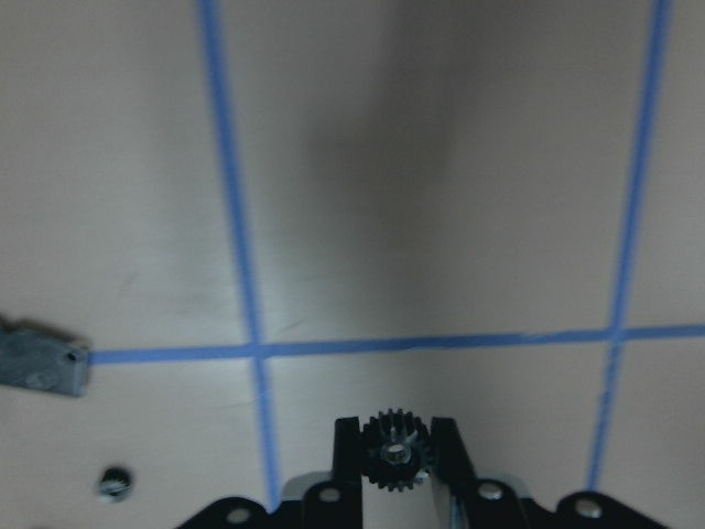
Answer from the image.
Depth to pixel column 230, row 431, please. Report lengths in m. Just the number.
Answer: 0.346
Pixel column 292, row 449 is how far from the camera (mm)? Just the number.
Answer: 356
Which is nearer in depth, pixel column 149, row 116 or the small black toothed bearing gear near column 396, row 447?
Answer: small black toothed bearing gear near column 396, row 447
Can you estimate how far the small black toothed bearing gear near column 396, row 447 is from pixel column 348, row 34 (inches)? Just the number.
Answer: 8.2
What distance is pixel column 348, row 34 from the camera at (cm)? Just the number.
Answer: 26.6
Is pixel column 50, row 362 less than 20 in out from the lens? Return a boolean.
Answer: true
